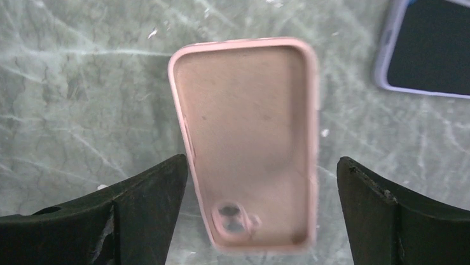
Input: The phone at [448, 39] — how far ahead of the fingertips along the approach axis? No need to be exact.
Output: Roughly 12 cm.
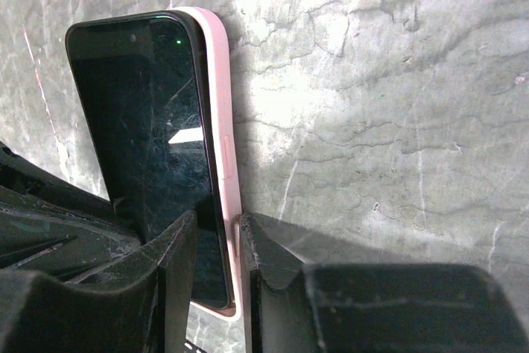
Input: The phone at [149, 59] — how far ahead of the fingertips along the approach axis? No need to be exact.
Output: Roughly 3 cm.
